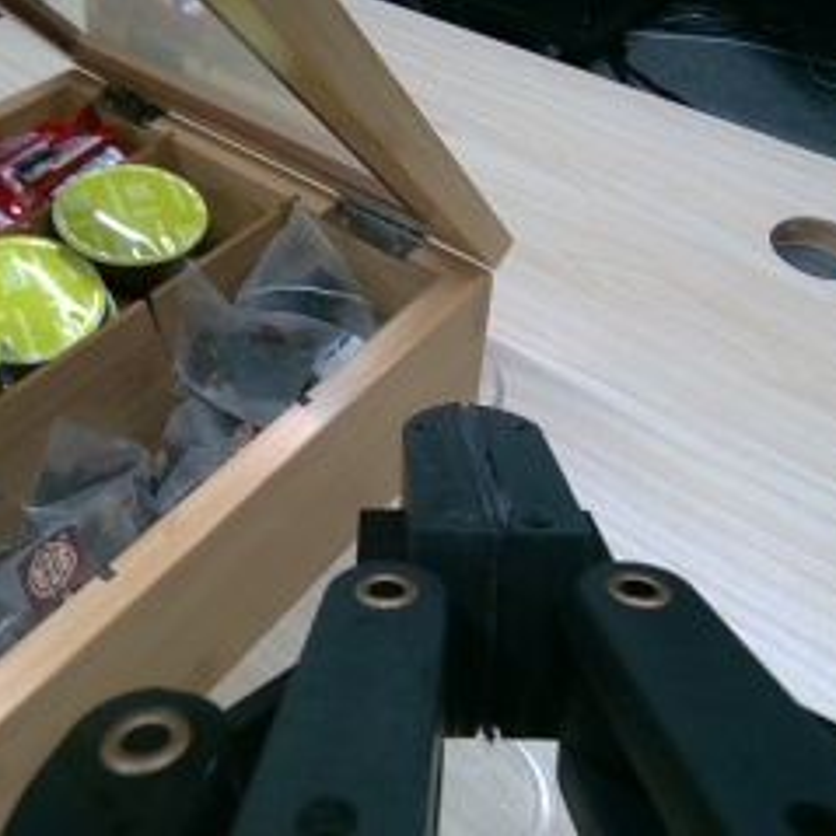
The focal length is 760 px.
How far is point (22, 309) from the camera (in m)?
0.251
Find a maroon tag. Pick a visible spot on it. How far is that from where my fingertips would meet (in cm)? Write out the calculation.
Where the fingertips would meet: pixel (457, 460), depth ≈ 11.2 cm
Maroon tag: pixel (57, 568), depth ≈ 20.4 cm
Ahead = object depth − fingertip depth = 20.4 − 11.2 = 9.2 cm
Right of the fingertips ≈ -10.0 cm
Down from the fingertips ≈ 3.5 cm
Total distance = √(ahead² + right² + down²) = √(9.2² + (-10.0)² + 3.5²) = 14.0 cm
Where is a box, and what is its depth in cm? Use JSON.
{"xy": [159, 624], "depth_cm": 19.4}
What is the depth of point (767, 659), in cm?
24.7
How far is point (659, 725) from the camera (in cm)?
5.5
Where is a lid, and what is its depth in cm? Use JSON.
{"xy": [201, 61], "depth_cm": 26.9}
